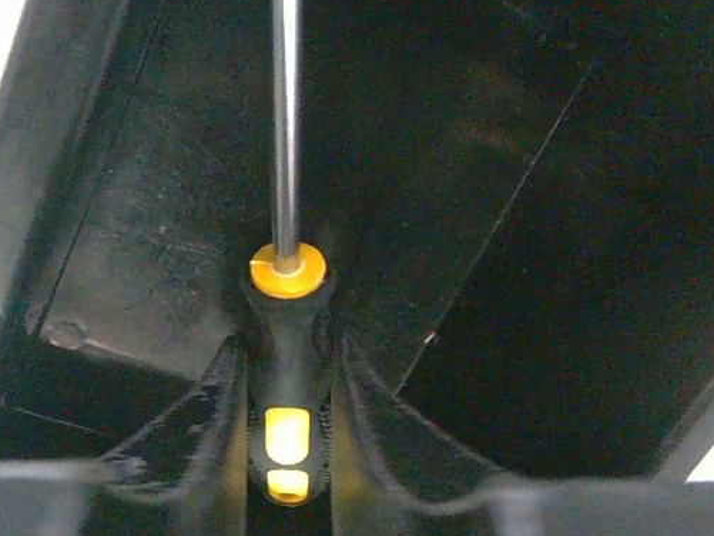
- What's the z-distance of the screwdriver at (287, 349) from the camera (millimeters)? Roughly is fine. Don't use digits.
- One hundred twenty-eight millimetres
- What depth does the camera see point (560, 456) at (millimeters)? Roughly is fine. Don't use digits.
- One hundred thirty-two millimetres
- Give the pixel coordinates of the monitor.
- Not in view
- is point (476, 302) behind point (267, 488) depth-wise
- Yep
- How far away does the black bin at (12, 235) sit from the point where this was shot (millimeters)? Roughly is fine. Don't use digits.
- Eighty-four millimetres
